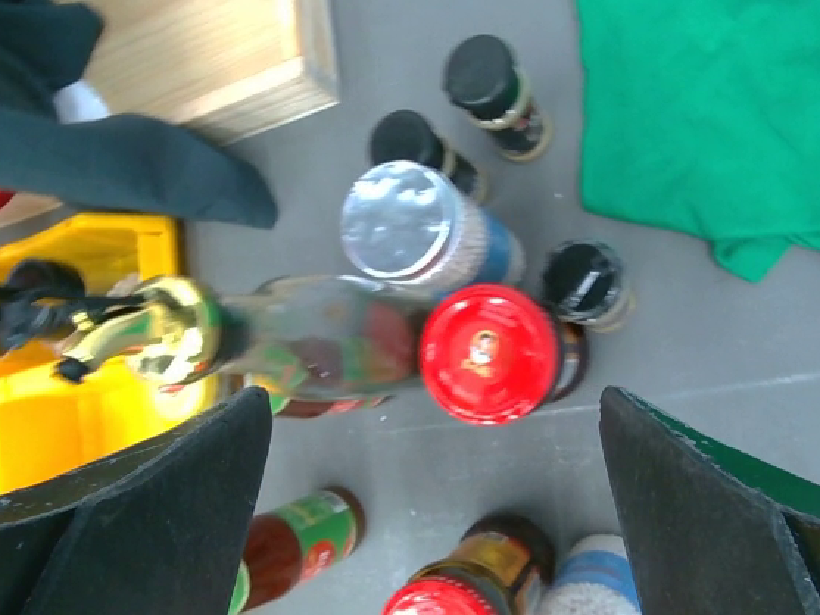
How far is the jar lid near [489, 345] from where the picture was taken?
26.8 cm, roughly.
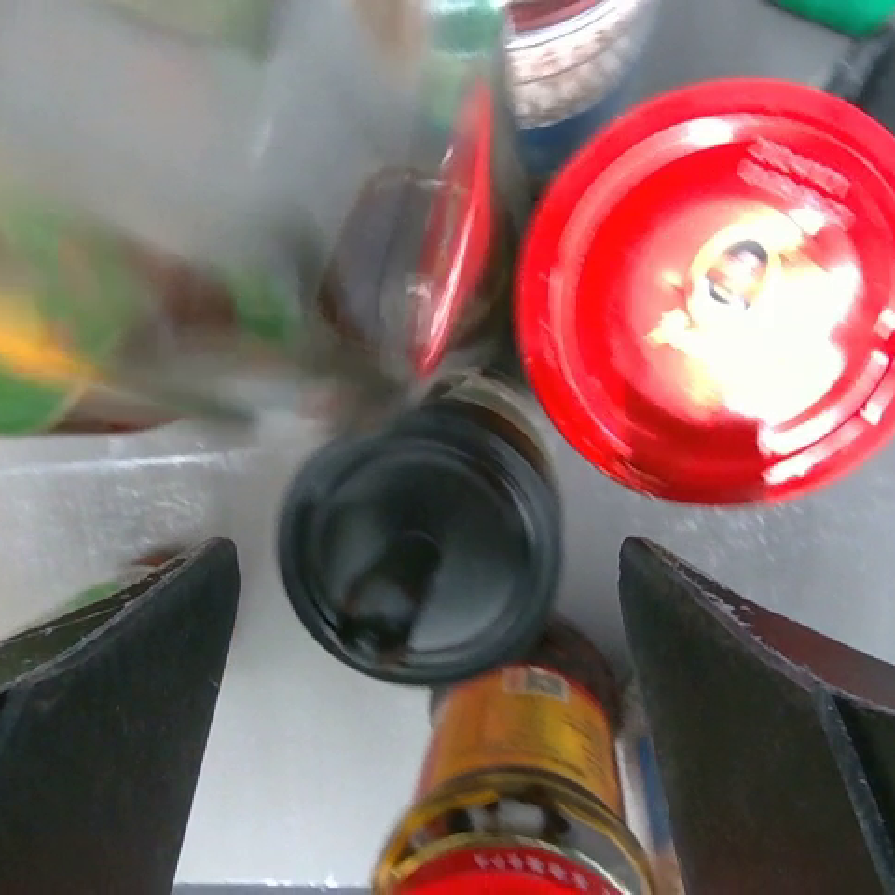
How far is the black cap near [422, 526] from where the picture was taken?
15.0 cm, roughly.
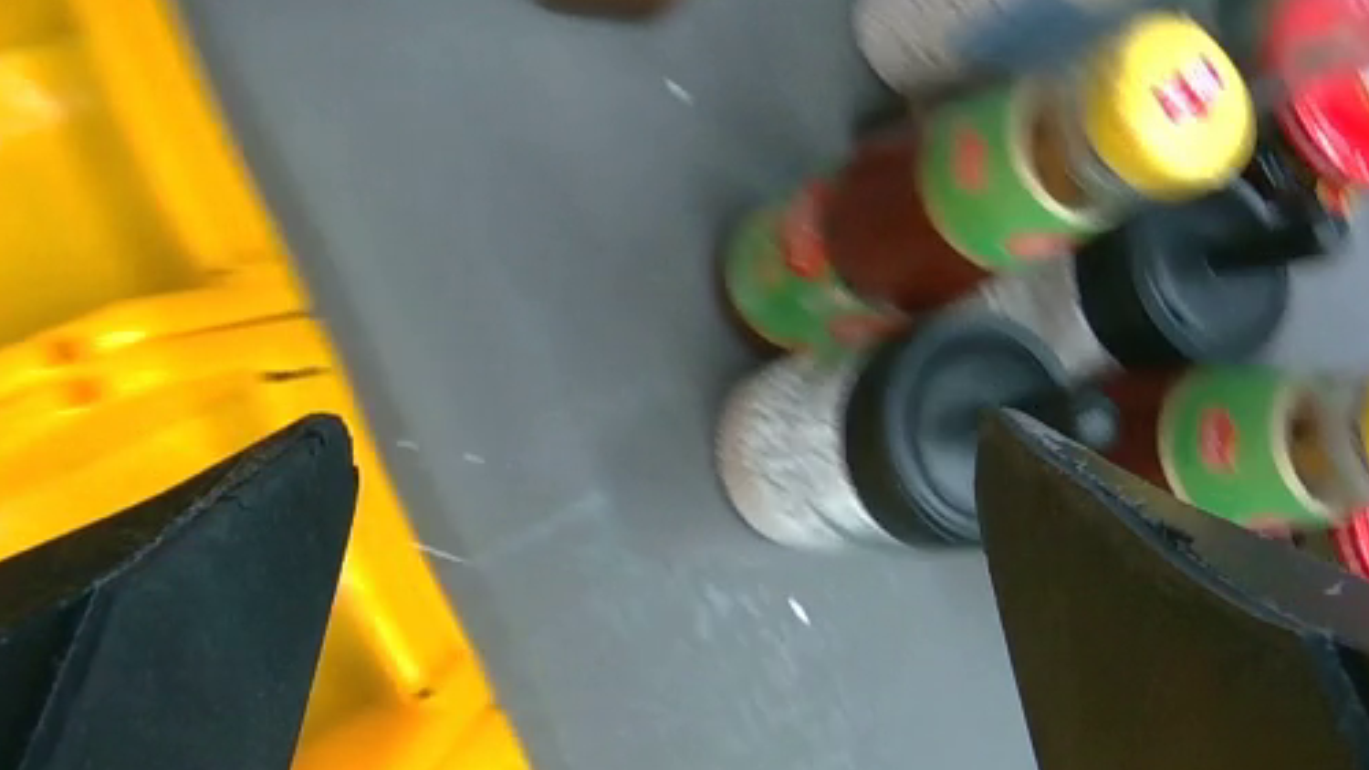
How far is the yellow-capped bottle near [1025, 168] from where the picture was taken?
23.1 cm, roughly.
